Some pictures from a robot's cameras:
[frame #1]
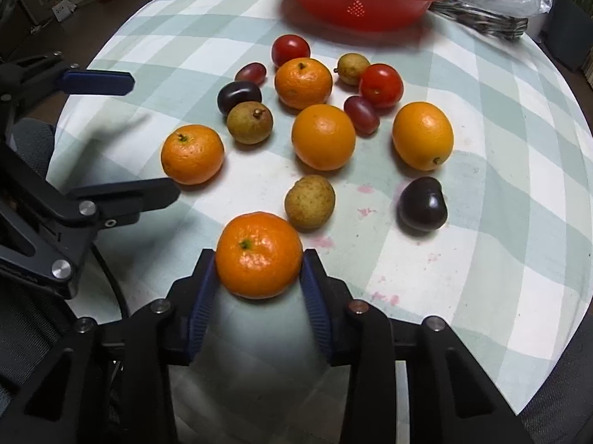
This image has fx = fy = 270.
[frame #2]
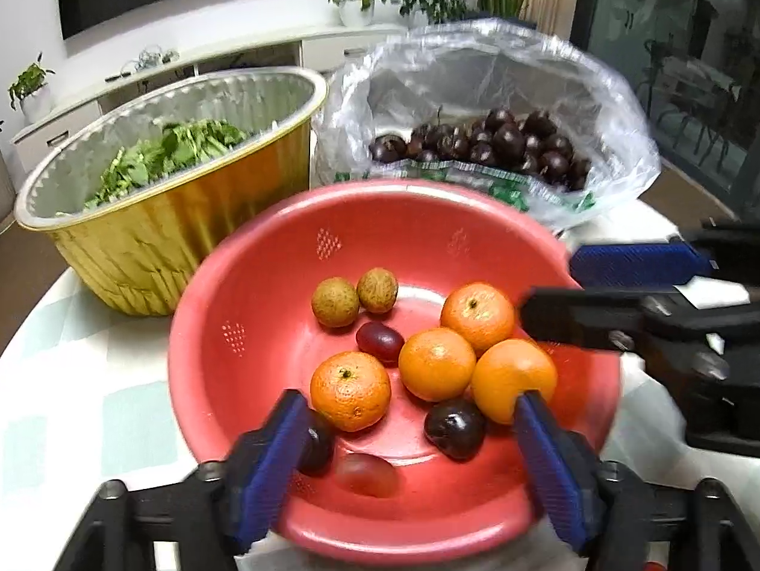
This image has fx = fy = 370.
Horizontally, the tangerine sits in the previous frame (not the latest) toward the left.
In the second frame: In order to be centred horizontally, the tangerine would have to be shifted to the left.
